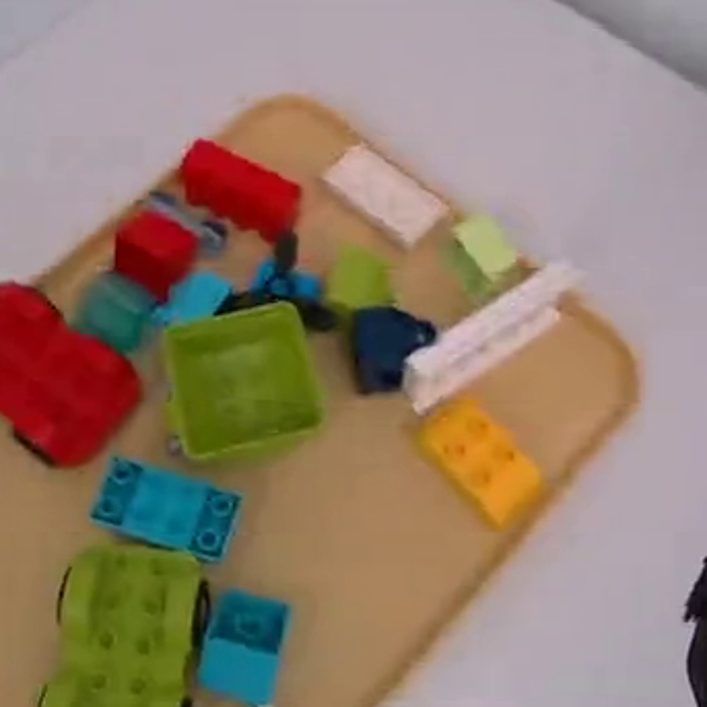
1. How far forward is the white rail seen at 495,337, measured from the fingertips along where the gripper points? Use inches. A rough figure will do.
approximately 11 in
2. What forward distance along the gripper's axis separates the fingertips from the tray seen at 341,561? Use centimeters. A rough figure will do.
approximately 22 cm
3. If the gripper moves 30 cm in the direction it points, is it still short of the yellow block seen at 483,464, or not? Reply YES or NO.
NO
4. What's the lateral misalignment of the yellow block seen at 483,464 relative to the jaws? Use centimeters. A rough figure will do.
9 cm to the right
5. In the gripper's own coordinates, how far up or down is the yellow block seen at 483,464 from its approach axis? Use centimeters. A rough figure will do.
14 cm down
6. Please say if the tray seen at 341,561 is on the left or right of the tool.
right
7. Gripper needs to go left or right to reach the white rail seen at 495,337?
right
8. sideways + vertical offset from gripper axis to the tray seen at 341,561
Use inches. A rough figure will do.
1 in to the right; 7 in down
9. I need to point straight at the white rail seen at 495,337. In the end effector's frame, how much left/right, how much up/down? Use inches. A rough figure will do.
4 in to the right; 4 in down
